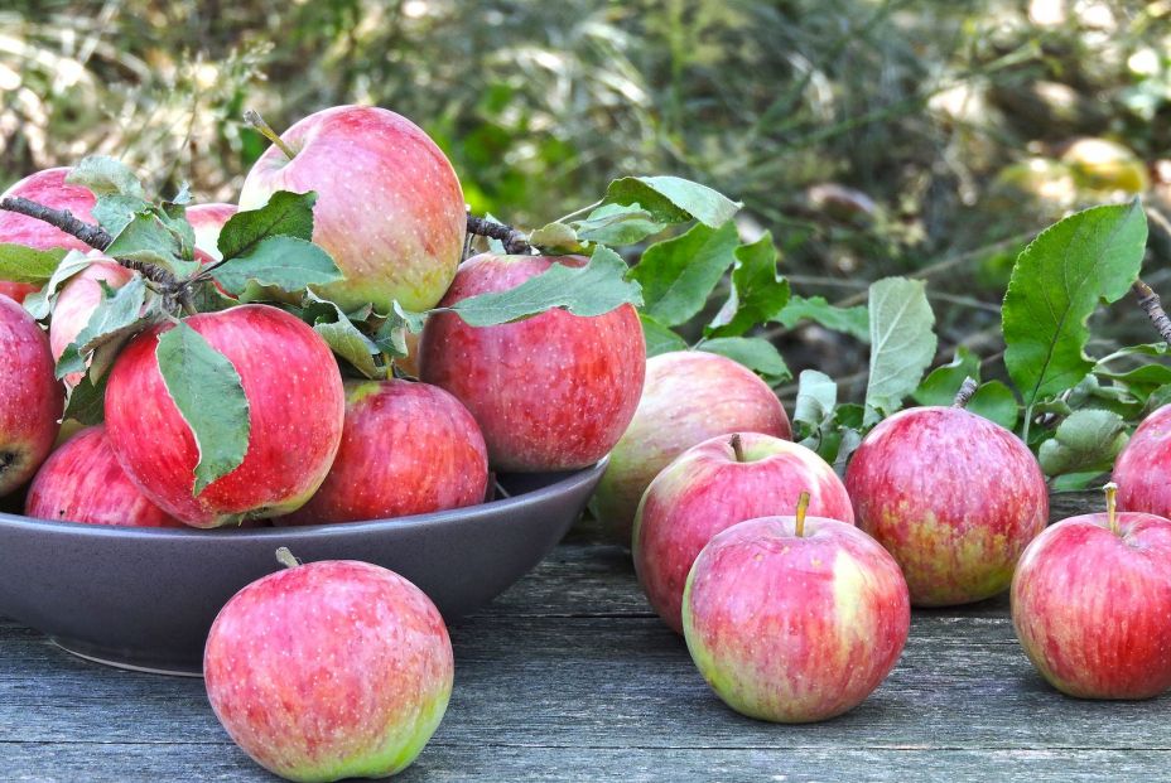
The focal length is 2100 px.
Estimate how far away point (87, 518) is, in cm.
62.8
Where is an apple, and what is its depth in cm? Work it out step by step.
Pixel: (329, 671)
Endpoints: (203, 666), (451, 676)
Apparent span = sqrt((451 - 203)^2 + (676 - 666)^2) = 248 px
Real span ≈ 6.8 cm
Depth = focal length * real span / apparent span = 2100 * 6.8 / 248 = 57.6 cm
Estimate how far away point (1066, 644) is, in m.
0.631
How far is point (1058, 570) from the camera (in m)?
0.638
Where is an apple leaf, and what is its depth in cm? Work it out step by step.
Pixel: (1068, 295)
Endpoints: (1027, 421), (1118, 204)
Apparent span = sqrt((1118 - 1027)^2 + (421 - 204)^2) = 235 px
Real span ≈ 8.4 cm
Depth = focal length * real span / apparent span = 2100 * 8.4 / 235 = 75.1 cm
